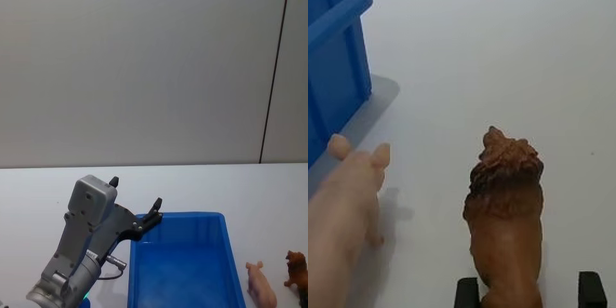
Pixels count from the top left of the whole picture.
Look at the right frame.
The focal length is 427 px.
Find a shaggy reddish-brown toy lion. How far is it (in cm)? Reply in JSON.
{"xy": [504, 213], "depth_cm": 16.8}
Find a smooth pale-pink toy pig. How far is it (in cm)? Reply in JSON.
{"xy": [325, 248], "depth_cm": 15.5}
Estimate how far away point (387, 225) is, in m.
0.222
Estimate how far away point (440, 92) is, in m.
0.303
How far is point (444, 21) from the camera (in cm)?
37.1
